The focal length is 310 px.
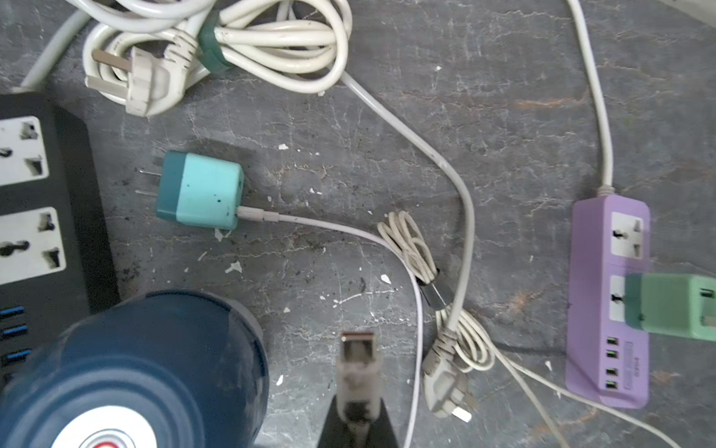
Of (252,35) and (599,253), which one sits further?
(599,253)

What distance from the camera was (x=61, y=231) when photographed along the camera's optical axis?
0.580ft

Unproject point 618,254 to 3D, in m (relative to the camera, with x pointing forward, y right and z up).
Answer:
(0.250, 0.217, -0.024)

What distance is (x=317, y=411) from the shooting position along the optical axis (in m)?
0.215

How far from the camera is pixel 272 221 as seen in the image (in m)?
0.220

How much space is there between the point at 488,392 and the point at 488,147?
193 millimetres

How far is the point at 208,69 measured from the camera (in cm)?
21.3

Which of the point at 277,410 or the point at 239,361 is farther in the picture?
the point at 277,410

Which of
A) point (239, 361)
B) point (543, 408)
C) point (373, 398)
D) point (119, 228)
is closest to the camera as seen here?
point (373, 398)

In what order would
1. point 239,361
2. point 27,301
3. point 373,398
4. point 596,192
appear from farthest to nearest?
point 596,192 → point 27,301 → point 239,361 → point 373,398

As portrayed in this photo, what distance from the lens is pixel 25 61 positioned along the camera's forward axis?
0.682ft

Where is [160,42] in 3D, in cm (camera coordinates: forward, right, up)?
(22.6, -14.1, 12.0)

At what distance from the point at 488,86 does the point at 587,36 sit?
0.409 ft

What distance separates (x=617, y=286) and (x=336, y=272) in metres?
0.231

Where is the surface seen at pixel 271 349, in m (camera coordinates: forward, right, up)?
(0.214, -0.061, -0.082)

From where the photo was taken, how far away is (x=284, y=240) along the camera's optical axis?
8.86 inches

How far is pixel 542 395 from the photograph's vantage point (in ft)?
0.829

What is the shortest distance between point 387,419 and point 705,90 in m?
0.500

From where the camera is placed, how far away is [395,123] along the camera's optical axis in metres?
0.248

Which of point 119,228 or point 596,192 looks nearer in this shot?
point 119,228

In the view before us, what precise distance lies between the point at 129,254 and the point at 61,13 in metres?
0.160

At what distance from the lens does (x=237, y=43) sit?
0.201 meters

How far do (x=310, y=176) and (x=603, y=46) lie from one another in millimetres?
328
